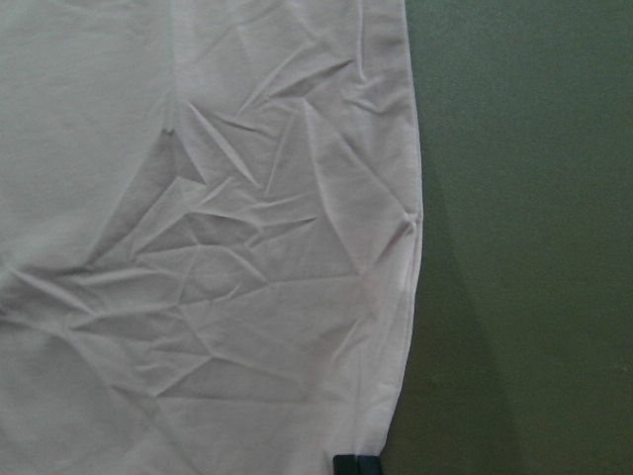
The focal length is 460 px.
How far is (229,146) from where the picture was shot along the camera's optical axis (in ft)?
0.706

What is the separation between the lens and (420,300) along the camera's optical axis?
196mm

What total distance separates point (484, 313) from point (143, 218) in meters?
0.160

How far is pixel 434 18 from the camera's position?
0.209 metres

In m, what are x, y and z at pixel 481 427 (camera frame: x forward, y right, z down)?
(0.188, 0.067, 0.079)

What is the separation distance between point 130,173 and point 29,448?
0.137m

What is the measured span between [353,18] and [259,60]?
0.159 ft

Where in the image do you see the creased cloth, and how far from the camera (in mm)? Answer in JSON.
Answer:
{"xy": [218, 257], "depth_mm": 210}

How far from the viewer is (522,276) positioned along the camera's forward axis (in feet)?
0.631

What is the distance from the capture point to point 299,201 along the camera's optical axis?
0.208 metres

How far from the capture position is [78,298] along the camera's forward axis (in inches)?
8.52

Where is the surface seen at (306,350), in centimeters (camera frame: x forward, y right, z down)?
(20.1, -0.5, 5.0)

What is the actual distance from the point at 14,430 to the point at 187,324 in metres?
0.098

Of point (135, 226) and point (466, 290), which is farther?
point (135, 226)

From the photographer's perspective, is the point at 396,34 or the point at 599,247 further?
the point at 396,34

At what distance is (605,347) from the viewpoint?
185 mm

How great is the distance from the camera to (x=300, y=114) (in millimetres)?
213
